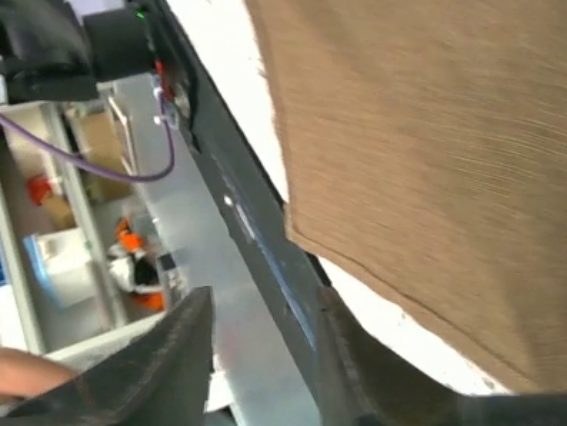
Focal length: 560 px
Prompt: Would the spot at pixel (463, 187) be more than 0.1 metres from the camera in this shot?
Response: Yep

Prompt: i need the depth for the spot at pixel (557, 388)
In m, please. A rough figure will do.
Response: Roughly 0.18 metres from the viewpoint.

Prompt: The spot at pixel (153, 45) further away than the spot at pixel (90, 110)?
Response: Nope

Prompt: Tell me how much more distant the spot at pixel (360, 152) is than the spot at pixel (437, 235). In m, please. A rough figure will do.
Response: It's 0.04 metres deeper.

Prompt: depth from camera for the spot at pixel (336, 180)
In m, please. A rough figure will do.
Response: Depth: 0.28 metres.

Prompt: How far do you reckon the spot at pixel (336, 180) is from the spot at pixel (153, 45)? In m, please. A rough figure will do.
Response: Approximately 0.32 metres.

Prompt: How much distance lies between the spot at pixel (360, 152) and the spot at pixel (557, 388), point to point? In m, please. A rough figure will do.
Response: Close to 0.12 metres.

